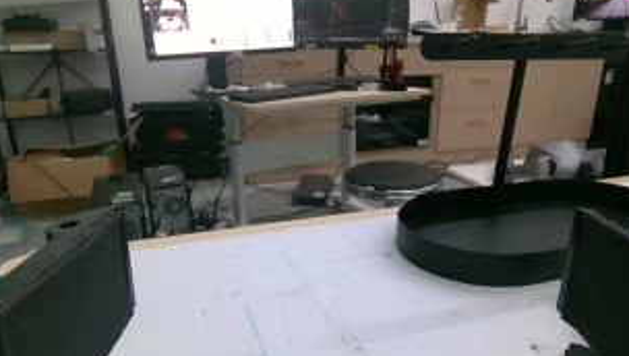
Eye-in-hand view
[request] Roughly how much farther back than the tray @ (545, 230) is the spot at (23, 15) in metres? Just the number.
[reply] 2.08
